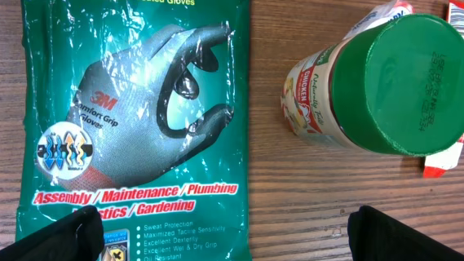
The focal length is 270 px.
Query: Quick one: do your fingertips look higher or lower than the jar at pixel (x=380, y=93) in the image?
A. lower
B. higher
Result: A. lower
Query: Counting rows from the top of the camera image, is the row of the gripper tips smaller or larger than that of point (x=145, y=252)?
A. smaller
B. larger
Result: A. smaller
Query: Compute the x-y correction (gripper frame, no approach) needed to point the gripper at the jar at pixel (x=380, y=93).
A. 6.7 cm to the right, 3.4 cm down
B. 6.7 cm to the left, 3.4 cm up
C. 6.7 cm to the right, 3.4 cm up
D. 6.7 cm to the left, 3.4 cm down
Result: C. 6.7 cm to the right, 3.4 cm up
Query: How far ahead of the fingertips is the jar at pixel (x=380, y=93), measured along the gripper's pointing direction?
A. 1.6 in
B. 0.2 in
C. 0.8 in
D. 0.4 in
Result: A. 1.6 in
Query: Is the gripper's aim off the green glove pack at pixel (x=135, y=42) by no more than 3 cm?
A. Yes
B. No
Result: B. No
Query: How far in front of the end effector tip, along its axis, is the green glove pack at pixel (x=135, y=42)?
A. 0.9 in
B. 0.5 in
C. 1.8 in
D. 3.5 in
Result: D. 3.5 in
